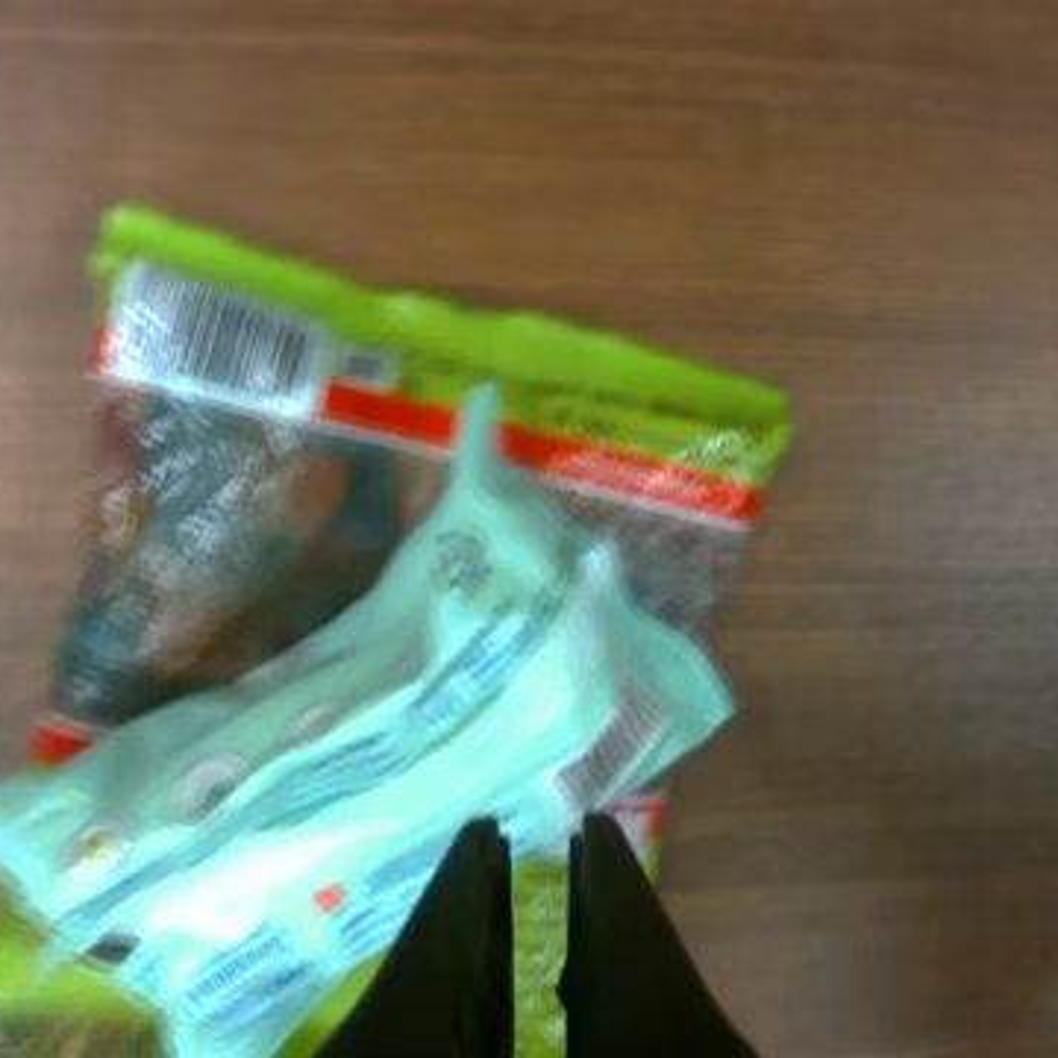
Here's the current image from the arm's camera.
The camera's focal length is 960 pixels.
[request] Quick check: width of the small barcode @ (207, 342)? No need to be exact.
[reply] Probably around 2 centimetres.
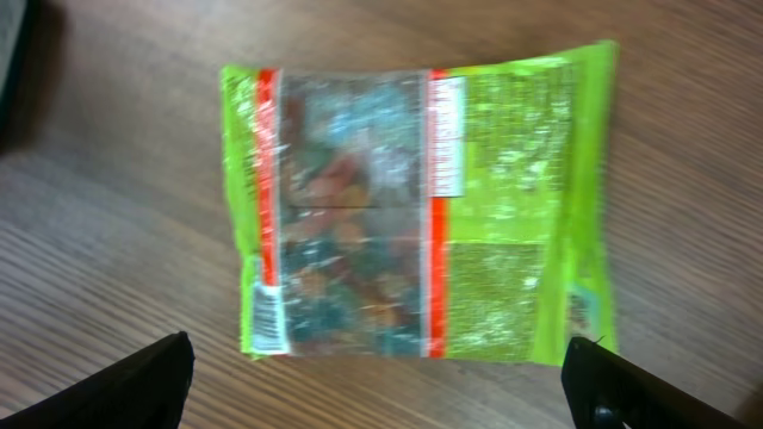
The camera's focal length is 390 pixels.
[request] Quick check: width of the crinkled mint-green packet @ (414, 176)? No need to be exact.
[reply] Probably around 17 centimetres.
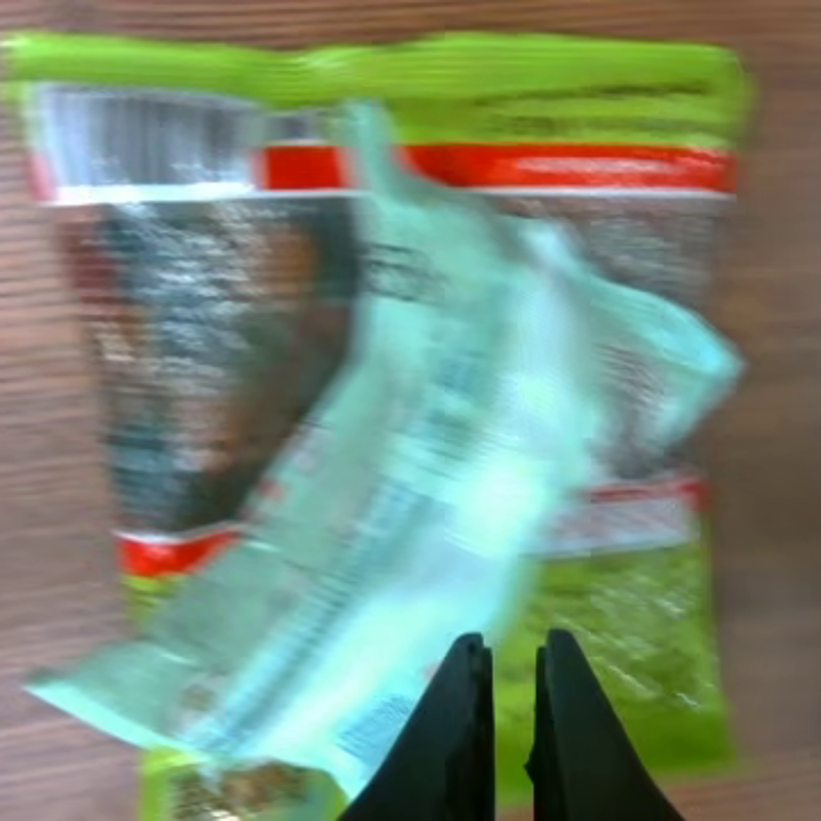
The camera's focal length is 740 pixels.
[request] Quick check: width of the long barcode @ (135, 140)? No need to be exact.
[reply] Probably around 2 centimetres.
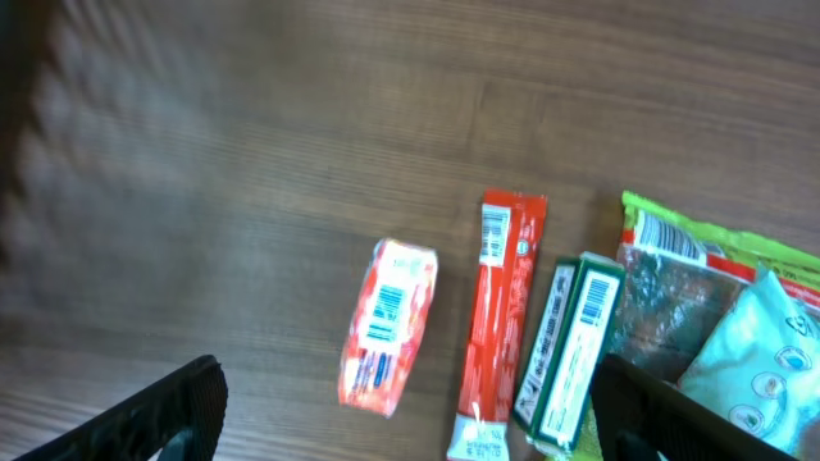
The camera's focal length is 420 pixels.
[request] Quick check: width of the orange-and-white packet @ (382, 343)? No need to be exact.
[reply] Probably around 3 centimetres.
